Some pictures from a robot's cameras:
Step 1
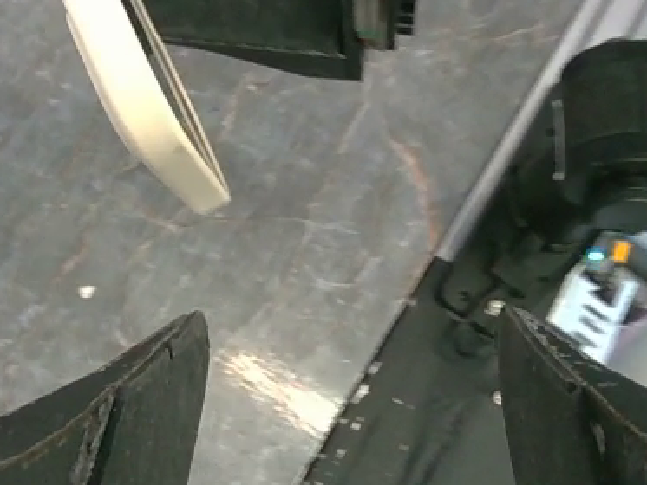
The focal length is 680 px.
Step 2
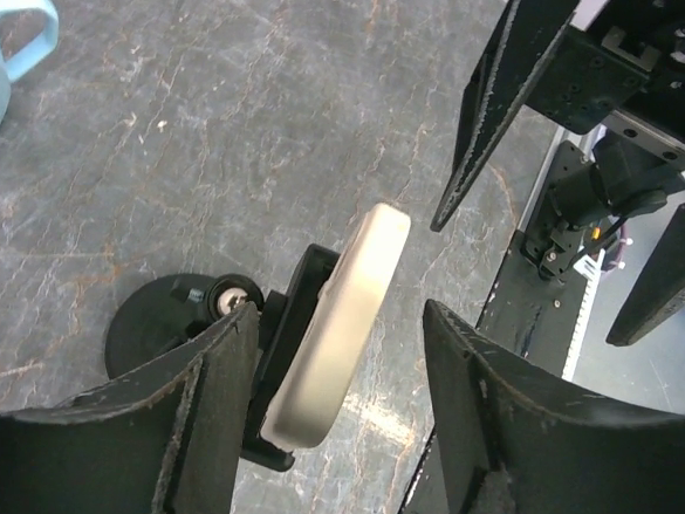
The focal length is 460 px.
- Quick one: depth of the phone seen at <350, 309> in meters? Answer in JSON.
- {"result_m": 0.122}
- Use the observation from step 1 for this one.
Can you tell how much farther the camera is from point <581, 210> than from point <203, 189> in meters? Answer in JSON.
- {"result_m": 0.158}
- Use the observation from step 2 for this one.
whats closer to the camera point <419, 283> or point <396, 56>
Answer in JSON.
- {"result": "point <419, 283>"}
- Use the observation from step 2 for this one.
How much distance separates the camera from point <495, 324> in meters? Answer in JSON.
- {"result_m": 0.474}
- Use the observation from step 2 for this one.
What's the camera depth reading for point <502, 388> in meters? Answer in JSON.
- {"result_m": 0.080}
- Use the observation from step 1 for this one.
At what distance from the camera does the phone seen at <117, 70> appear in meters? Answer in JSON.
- {"result_m": 0.154}
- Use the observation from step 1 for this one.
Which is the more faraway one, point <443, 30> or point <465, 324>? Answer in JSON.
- {"result": "point <443, 30>"}
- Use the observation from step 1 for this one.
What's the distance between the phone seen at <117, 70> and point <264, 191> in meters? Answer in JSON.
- {"result_m": 0.253}
